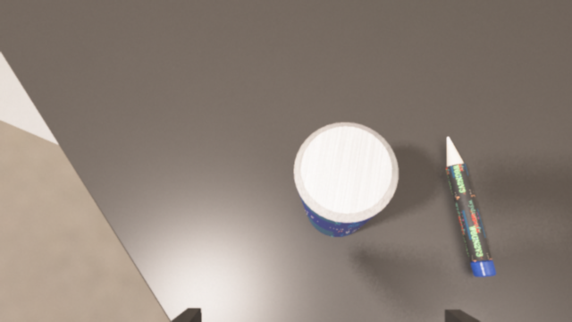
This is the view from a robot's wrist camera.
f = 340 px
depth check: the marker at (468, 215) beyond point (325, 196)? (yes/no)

Yes

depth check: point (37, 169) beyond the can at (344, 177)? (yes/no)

Yes

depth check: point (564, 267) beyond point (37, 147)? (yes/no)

No

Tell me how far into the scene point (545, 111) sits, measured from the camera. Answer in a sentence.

The estimated depth of point (545, 111) from the camera is 303 millimetres.

